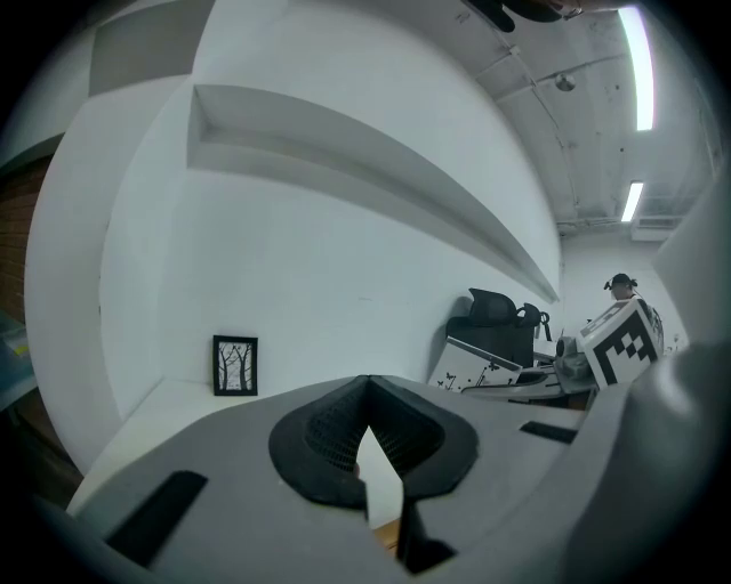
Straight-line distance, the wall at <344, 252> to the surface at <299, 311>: 21.1 centimetres.
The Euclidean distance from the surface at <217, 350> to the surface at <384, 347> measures 49.1 centimetres.
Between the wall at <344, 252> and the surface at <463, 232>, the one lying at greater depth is the surface at <463, 232>.
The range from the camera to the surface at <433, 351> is 70.2 centimetres.
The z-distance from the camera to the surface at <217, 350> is 32.5 centimetres.
